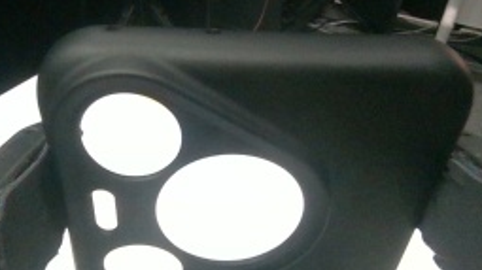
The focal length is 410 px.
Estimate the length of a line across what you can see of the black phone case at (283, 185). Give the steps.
Physical size ≈ 7.3 cm
Endpoints: (63, 185), (433, 185)
Size in the image = 433 − 63 = 370 px
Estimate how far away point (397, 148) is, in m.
0.076
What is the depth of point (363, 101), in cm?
7.2
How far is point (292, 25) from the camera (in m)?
1.792
